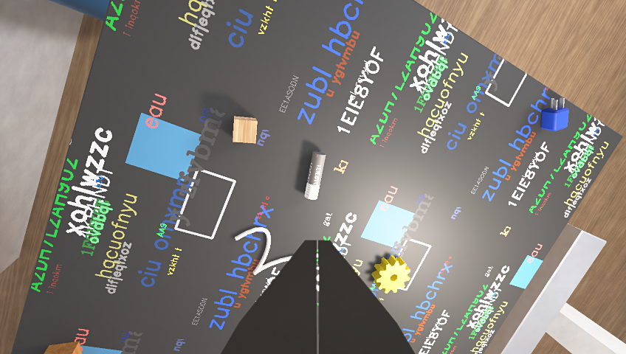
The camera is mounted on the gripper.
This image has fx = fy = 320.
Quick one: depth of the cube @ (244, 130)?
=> It's roughly 390 millimetres from the lens.
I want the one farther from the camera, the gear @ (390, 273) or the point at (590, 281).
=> The point at (590, 281), by depth.
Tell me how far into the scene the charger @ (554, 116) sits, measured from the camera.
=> Looks like 495 millimetres.
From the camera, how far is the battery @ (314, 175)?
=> It's 440 millimetres away.
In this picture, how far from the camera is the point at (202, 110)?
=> Estimated at 398 millimetres.
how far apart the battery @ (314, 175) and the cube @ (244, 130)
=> approx 112 millimetres
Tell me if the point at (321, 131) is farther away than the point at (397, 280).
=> No.
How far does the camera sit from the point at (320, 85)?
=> I'd estimate 423 millimetres.
